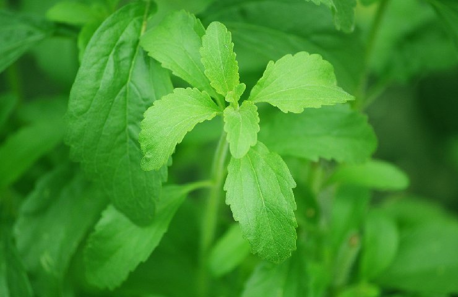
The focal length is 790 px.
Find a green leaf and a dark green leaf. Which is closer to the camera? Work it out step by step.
Green leaf: pixel (263, 202), depth ≈ 20.1 cm
Dark green leaf: pixel (321, 134), depth ≈ 25.2 cm
Comparison: 20.1 < 25.2
Closer: green leaf
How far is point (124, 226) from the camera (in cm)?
23.6
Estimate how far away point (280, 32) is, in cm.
25.5
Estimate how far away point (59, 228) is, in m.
0.264
